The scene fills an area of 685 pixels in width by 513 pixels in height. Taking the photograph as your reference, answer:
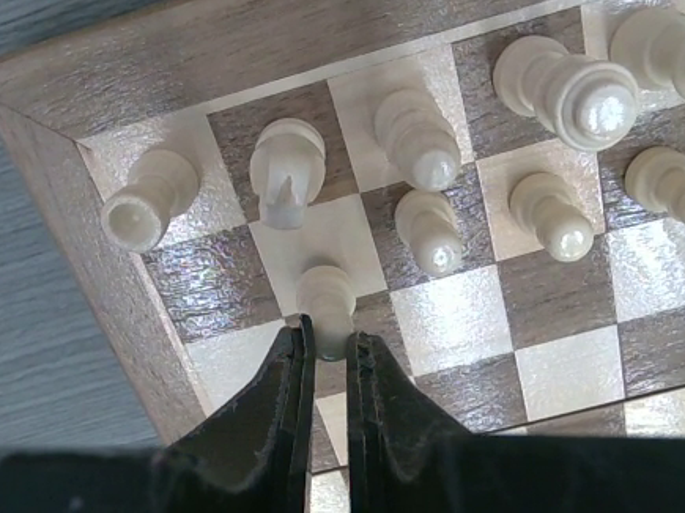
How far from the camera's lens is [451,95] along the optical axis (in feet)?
0.492

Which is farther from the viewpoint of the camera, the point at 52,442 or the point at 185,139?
the point at 52,442

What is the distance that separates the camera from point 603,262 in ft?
0.555

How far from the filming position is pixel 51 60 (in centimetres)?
14.5

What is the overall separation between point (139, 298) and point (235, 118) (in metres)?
0.058

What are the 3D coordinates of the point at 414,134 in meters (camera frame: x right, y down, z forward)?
(0.014, -0.024, 0.120)

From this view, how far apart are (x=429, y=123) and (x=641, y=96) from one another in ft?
0.211

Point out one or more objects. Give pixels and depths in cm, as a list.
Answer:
- rook [148, 195]: 13.1 cm
- knight [284, 173]: 12.0 cm

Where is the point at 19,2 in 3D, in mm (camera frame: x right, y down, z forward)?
(-84, -66, 162)

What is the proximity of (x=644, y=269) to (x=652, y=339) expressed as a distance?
2.4cm

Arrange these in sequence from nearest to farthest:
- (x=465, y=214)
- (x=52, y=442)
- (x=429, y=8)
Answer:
(x=429, y=8)
(x=465, y=214)
(x=52, y=442)

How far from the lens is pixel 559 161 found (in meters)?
0.157

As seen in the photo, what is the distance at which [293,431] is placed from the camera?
85 millimetres

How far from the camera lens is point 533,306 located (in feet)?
0.573

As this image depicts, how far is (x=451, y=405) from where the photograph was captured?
18.8 centimetres

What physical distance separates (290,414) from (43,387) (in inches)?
6.20

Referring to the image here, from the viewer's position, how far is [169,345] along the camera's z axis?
17.8 cm

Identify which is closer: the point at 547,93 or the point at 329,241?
the point at 547,93
